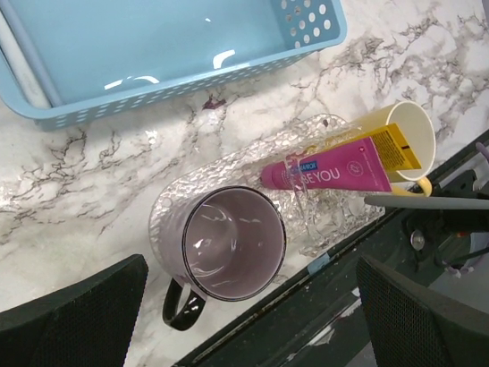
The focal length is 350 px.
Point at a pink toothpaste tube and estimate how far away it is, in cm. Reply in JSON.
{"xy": [349, 166], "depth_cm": 27.6}
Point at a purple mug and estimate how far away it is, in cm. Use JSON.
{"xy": [219, 241], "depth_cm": 34.7}
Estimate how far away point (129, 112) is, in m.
0.32
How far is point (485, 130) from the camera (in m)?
0.63
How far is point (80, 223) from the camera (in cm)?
29.6
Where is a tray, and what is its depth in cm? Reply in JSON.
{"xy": [109, 72], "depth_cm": 30.6}
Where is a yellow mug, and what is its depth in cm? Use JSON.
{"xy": [411, 118], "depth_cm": 37.4}
